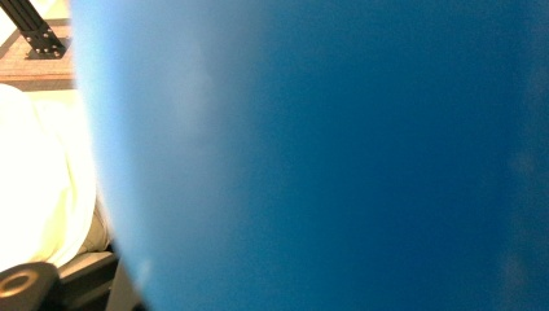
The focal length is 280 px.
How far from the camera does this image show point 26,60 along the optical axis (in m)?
1.288

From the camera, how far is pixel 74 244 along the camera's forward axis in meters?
0.251

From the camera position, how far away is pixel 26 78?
122.5cm

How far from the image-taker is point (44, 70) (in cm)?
123.5

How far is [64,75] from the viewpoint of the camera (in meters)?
1.189
